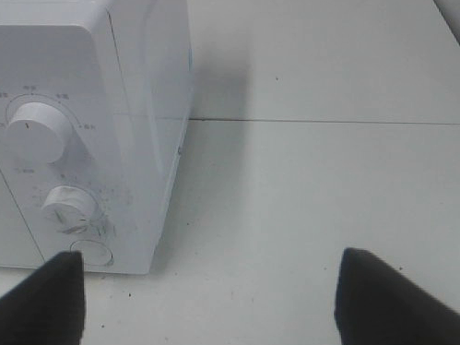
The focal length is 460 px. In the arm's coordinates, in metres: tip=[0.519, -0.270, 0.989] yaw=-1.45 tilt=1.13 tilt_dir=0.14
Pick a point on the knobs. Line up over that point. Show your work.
Knobs: at (39, 130)
Spot straight below the gripper: below the picture
Error right in the picture ≈ -0.103 m
Error up in the picture ≈ 0.152 m
Picture right, in the arm's axes = (cos(yaw), sin(yaw)) = (cos(-1.45), sin(-1.45)) = (0.121, -0.993)
Picture up, in the arm's axes = (-sin(yaw), cos(yaw)) = (0.993, 0.121)
Move = error right × picture right + error up × picture up = -0.103 × (0.121, -0.993) + 0.152 × (0.993, 0.121) = (0.138, 0.121) m
New position = tip + move = (0.519, -0.270) + (0.138, 0.121) = (0.657, -0.149) m
Length of the move = √(0.138² + 0.121²) = 0.184 m
Already lined up (within 0.02 m)? 0.184 ≥ 0.02, so no
